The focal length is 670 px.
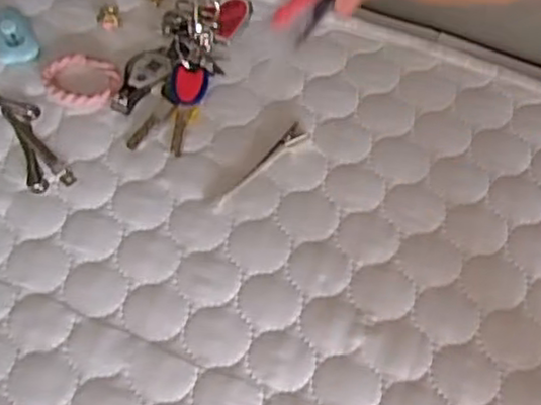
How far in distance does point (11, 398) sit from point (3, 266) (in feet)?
0.287

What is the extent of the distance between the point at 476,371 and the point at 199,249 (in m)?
0.196

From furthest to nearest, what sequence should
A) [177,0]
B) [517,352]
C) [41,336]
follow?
[177,0] > [41,336] > [517,352]

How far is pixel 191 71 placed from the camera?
497 mm

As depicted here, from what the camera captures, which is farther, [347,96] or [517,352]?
[347,96]

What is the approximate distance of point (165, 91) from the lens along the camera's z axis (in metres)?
0.505

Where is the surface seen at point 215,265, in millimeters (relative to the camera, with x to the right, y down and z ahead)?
(-35, 41, 456)

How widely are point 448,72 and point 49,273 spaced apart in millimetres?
313

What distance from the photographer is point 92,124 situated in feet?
1.670

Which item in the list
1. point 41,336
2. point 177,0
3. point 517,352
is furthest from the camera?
point 177,0

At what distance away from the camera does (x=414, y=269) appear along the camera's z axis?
0.435 metres

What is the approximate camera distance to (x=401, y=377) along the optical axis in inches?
16.13

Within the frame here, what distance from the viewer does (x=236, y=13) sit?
0.529 metres

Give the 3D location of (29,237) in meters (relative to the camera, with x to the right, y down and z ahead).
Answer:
(-0.159, 0.023, 0.483)

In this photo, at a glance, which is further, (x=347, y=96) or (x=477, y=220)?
(x=347, y=96)

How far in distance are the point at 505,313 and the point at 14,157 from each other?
357 millimetres

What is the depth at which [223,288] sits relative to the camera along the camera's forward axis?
1.469 ft

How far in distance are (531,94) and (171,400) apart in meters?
0.323

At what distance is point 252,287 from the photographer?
446 mm

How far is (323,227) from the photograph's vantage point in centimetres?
45.5

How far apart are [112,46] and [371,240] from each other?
0.842ft

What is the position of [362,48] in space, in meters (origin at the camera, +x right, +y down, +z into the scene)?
(0.071, -0.118, 0.506)
